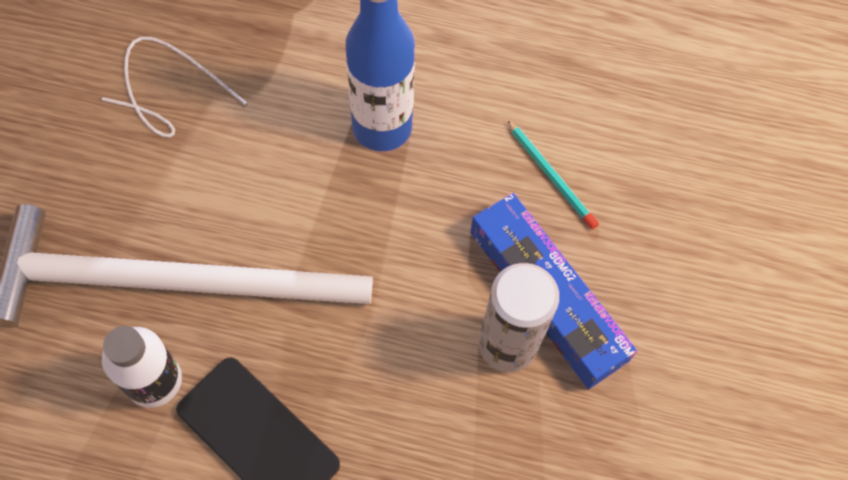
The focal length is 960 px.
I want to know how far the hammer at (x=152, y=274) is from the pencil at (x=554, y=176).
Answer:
~38.6 cm
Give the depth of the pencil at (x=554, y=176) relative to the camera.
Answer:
~92.8 cm
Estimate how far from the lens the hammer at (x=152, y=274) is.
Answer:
~86.0 cm
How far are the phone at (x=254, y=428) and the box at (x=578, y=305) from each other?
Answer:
~30.0 cm
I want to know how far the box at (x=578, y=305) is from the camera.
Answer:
~84.6 cm
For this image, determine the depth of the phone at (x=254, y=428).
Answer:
~82.4 cm
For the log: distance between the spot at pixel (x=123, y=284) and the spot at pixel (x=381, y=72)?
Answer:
~30.0 cm
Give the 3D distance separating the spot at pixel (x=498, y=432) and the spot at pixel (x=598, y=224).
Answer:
~22.1 cm
